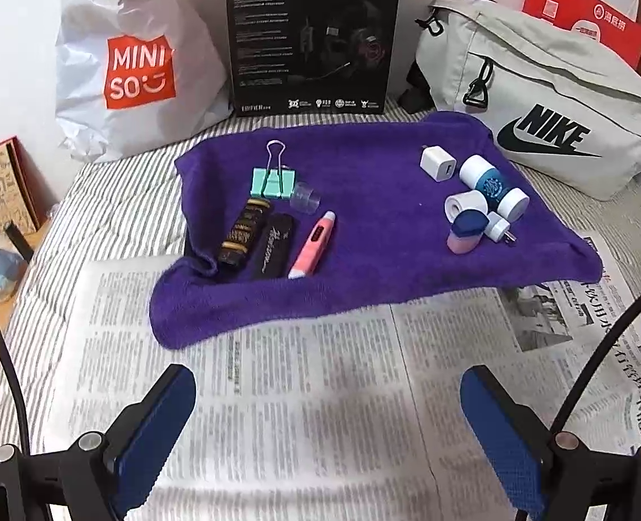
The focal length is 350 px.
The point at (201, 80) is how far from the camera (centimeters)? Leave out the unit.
36.3
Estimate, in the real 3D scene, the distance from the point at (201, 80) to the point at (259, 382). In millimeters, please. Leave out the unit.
350
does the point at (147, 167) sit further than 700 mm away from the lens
No.
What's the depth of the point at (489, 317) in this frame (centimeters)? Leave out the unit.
25.1
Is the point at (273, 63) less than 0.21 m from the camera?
No.
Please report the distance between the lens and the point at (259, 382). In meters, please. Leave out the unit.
0.218
